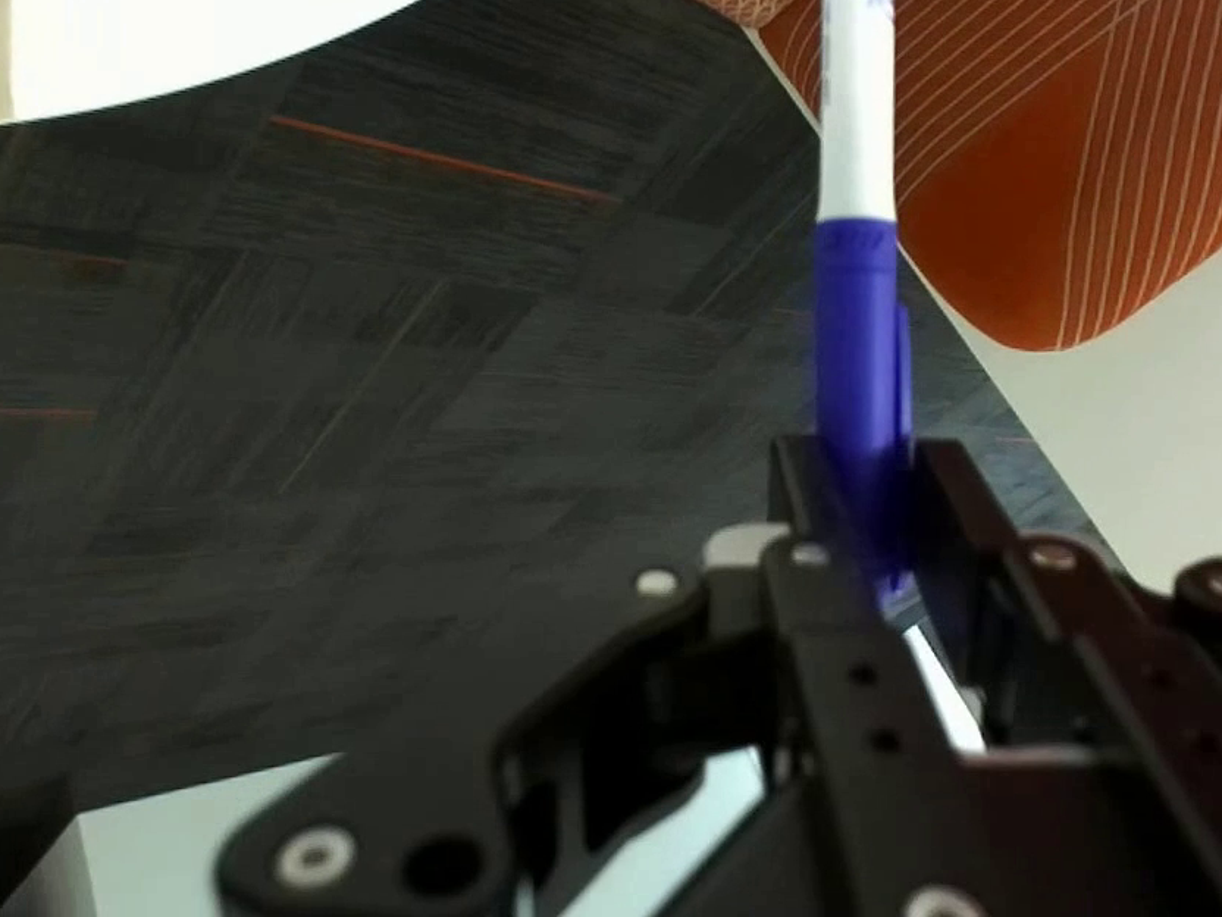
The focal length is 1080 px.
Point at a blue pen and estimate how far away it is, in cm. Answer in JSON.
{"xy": [859, 349], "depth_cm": 15.9}
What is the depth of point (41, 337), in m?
1.355
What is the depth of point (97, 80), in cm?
32.8
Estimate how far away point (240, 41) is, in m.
0.340
